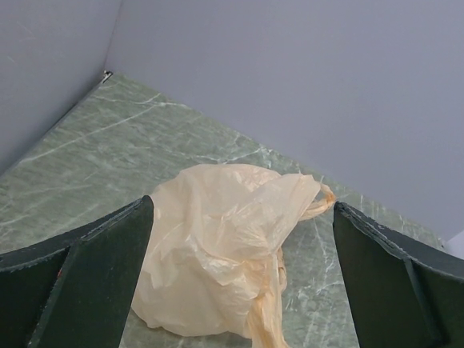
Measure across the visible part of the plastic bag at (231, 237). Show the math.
Real size ≈ 23.9 cm
Endpoints: (206, 334), (251, 166)
Size in pixels = √((251 - 206)² + (334 - 166)²) = 174 px
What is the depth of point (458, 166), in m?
0.88
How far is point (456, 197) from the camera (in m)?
0.95
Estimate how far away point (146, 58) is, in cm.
75.0
